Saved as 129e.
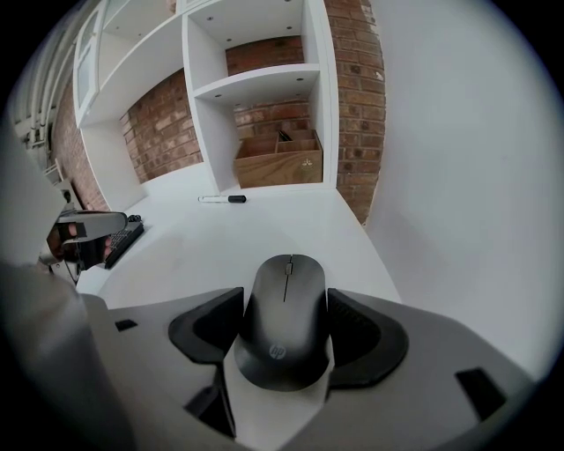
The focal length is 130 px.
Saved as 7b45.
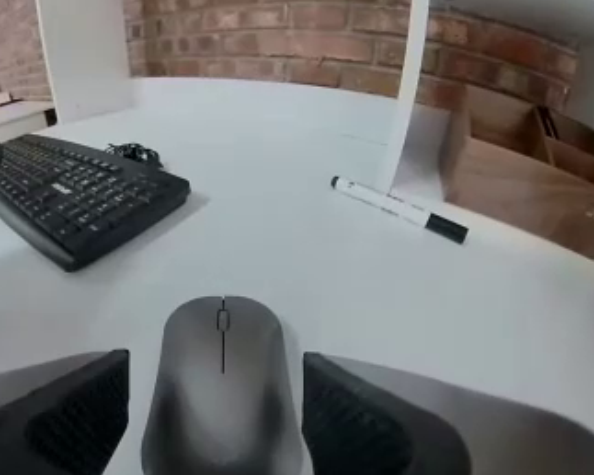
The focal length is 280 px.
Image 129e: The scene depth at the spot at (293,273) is 10.0 cm.
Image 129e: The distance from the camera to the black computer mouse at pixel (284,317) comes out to 7.2 cm.
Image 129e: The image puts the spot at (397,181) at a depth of 41.3 cm.
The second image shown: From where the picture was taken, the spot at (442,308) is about 19.8 cm away.
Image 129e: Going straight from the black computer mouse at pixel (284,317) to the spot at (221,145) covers 39.5 cm.
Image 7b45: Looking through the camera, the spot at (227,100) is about 55.5 cm away.
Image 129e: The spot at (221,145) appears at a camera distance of 31.0 cm.
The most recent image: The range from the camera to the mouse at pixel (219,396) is 10.0 cm.
